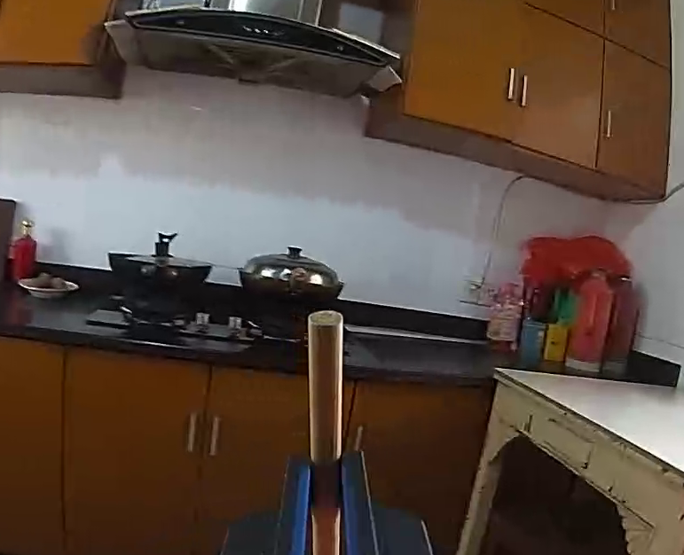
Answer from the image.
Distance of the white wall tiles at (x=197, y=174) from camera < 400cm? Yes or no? Yes
